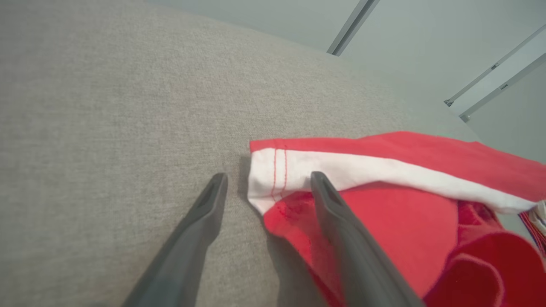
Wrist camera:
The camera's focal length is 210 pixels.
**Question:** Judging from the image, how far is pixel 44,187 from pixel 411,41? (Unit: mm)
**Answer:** 949

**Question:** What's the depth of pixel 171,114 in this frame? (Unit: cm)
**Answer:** 12.5

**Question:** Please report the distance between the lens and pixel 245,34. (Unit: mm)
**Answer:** 238

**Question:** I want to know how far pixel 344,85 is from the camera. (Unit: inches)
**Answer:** 10.3

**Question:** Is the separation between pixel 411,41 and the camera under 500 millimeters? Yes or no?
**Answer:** no

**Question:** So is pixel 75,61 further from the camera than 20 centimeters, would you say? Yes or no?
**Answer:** no

